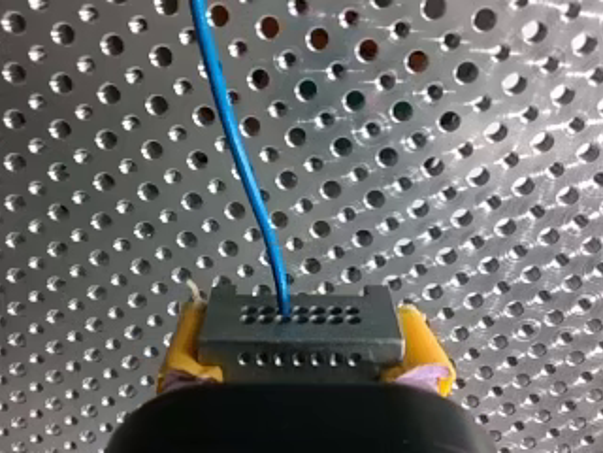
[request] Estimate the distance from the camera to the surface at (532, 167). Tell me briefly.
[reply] Somewhere near 0.244 m.
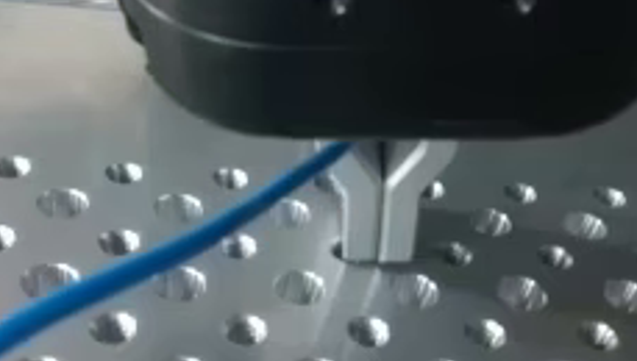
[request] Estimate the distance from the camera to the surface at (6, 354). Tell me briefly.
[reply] Somewhere near 0.120 m.
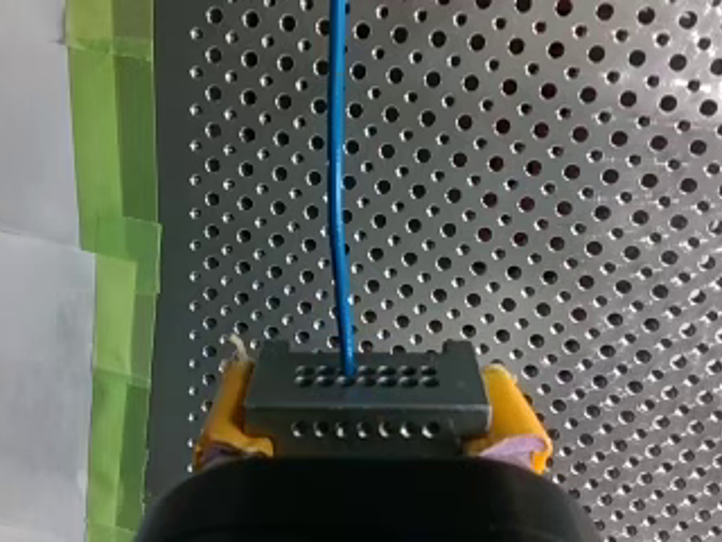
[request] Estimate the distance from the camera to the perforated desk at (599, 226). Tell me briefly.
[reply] Somewhere near 0.376 m.
